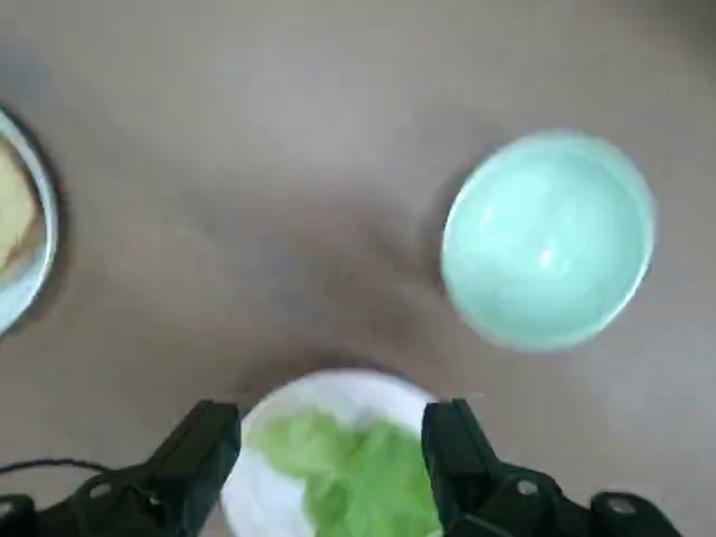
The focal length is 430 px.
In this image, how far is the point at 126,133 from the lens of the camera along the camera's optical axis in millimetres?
284

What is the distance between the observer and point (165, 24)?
27.1cm

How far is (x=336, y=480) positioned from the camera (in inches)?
12.64

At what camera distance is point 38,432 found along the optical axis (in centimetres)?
32.7

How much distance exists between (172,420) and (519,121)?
32.9cm

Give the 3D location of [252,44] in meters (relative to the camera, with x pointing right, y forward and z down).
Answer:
(-0.070, 0.274, -0.146)

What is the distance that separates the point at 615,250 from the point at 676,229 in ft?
0.198

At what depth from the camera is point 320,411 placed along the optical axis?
31.7 cm

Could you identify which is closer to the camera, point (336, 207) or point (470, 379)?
point (336, 207)

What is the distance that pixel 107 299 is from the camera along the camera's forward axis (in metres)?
0.306

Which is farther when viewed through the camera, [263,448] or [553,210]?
[263,448]

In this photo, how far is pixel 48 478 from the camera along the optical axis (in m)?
0.335

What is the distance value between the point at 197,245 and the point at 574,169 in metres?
0.255

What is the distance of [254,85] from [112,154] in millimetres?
106

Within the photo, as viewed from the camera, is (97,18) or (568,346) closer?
(97,18)

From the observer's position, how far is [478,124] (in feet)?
0.938

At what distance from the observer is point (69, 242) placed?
0.298 metres

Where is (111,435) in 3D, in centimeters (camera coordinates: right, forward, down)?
(-19.1, 32.8, 12.5)

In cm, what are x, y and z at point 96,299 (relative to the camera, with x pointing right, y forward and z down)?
(-18.9, 30.6, 1.9)

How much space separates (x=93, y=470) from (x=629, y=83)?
18.83 inches

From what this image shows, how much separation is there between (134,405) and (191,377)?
0.165 ft
